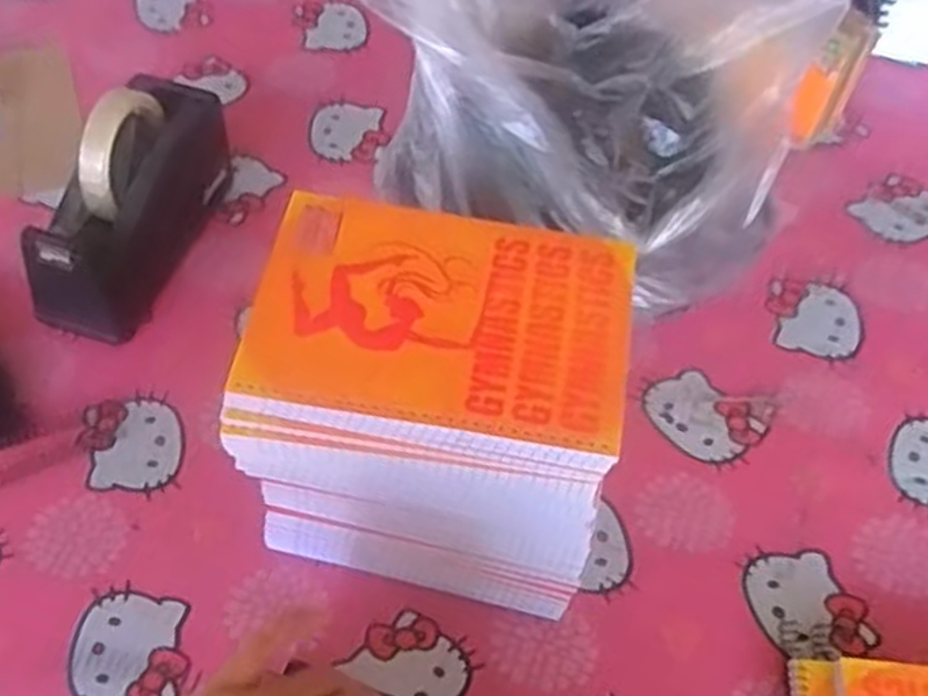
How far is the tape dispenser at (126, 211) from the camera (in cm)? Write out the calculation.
Opposite edges: (193, 85), (57, 330)
Real span: about 21.2 cm
Apparent span = sqrt((193 - 57)^2 + (330 - 85)^2) = 280 px
Focal length: about 980 px
Depth = focal length * real span / apparent span = 980 * 21.2 / 280 = 74.2 cm
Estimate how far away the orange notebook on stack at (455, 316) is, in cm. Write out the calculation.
Opposite edges: (249, 305), (629, 368)
Real span: about 20.5 cm
Apparent span = sqrt((629 - 249)^2 + (368 - 305)^2) = 385 px
Depth = focal length * real span / apparent span = 980 * 20.5 / 385 = 52.2 cm
